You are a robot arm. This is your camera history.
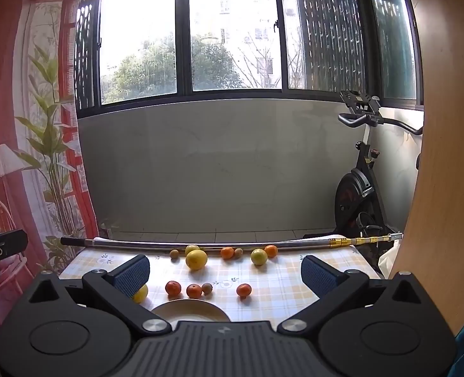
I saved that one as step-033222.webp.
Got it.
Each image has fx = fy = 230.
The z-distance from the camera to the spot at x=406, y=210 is 4 ft.
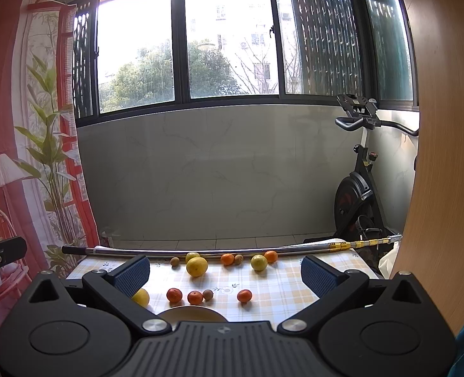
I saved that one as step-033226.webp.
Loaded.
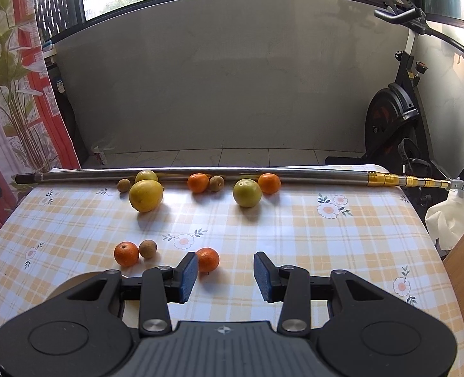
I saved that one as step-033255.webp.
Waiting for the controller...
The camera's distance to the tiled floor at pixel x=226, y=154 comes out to 5 ft.
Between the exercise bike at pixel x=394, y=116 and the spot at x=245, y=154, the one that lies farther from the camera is the spot at x=245, y=154.
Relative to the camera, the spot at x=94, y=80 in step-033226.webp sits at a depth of 5 ft.
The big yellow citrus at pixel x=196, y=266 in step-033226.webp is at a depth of 2 ft.
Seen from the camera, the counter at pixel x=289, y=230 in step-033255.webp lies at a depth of 1 ft.
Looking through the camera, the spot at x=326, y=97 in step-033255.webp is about 4 ft away.
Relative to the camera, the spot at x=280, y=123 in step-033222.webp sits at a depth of 5 ft.
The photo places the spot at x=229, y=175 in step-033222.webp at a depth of 6 ft.
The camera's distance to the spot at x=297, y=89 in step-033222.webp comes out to 5 ft.
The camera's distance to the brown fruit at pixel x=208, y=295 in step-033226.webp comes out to 2 ft.
